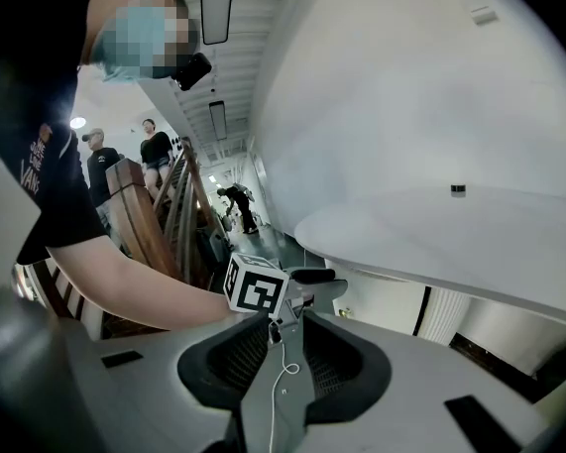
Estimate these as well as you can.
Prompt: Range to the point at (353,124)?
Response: 71.3 centimeters, roughly.

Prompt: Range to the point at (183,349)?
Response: 4.2 centimeters, roughly.

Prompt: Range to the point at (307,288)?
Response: 21.9 centimeters, roughly.

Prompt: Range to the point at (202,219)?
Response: 234.9 centimeters, roughly.

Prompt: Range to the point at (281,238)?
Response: 275.3 centimeters, roughly.

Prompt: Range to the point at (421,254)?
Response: 13.5 centimeters, roughly.

